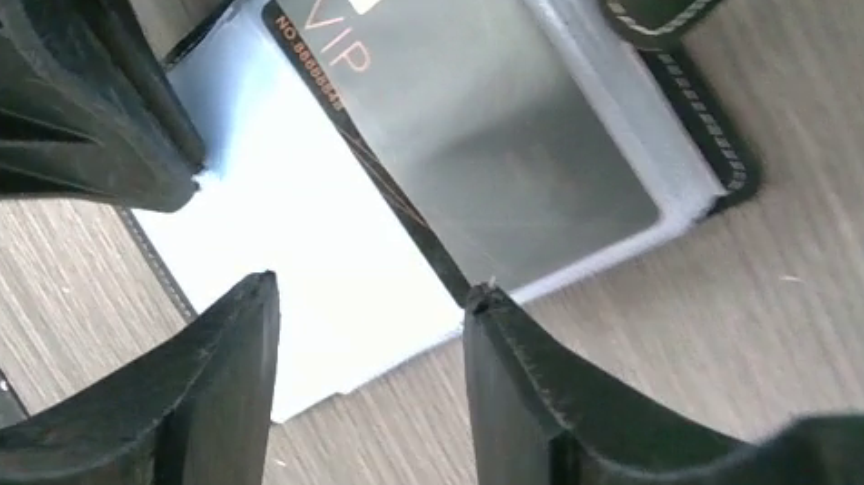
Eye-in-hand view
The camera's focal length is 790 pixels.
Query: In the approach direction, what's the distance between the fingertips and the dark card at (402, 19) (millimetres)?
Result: 56 millimetres
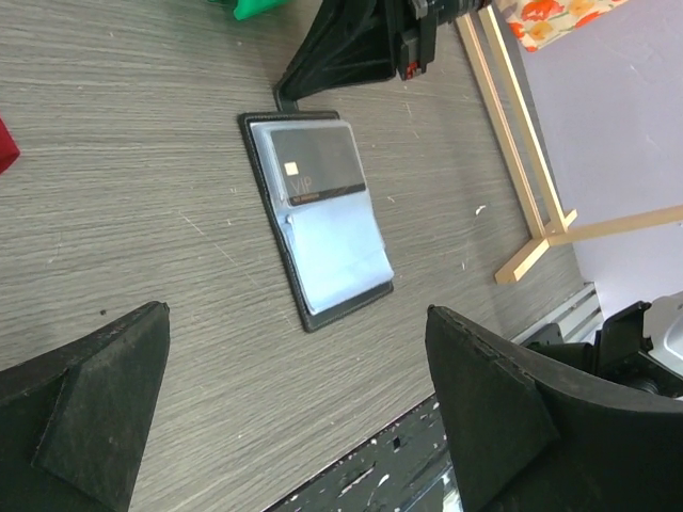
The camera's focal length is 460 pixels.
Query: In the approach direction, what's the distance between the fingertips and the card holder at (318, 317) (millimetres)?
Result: 96 millimetres
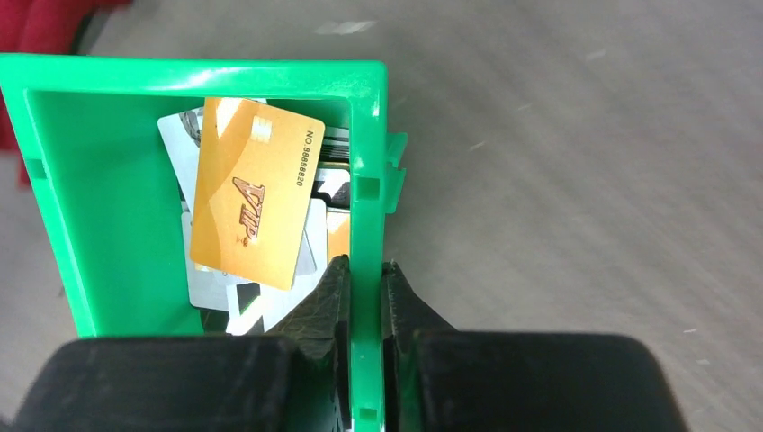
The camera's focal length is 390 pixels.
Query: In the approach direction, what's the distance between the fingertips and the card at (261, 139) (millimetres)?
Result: 49 millimetres
